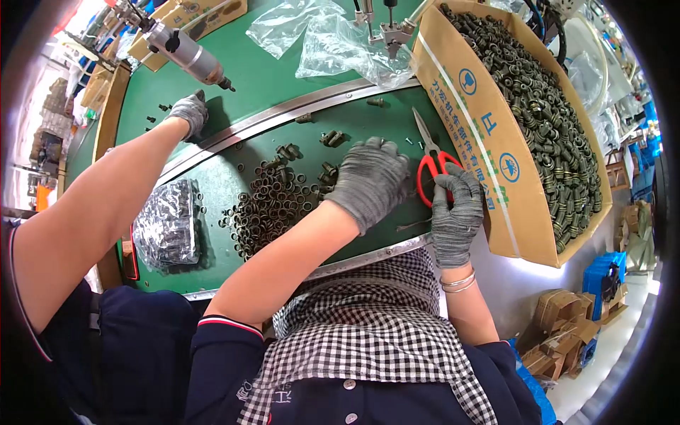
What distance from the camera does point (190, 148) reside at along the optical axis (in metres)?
0.372

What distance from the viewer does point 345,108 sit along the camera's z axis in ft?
1.140

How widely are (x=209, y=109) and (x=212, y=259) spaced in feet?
1.031

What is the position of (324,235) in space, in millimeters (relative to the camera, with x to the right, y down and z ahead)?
(-14, 32, 246)

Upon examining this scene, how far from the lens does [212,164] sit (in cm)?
36.8

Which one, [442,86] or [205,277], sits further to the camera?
[205,277]

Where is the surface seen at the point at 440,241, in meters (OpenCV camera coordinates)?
(0.142, 0.048, 0.272)

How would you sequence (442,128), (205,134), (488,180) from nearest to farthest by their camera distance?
1. (488,180)
2. (442,128)
3. (205,134)

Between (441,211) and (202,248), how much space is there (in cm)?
41.4

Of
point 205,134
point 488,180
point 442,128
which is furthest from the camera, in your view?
point 205,134

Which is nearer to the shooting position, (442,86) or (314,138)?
(442,86)

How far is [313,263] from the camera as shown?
0.824ft

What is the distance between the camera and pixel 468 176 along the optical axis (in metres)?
0.263

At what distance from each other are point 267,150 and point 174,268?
316 millimetres

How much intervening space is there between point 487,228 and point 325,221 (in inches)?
10.10

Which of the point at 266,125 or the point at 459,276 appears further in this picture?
the point at 266,125

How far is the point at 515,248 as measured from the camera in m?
0.221

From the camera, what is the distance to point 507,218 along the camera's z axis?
22.2cm

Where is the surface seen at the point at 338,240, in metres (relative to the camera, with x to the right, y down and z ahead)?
(0.002, 0.038, 0.250)

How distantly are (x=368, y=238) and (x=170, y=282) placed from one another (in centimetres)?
43.2

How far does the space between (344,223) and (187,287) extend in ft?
1.193

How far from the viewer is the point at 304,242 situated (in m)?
0.244

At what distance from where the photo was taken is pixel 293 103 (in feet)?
1.153
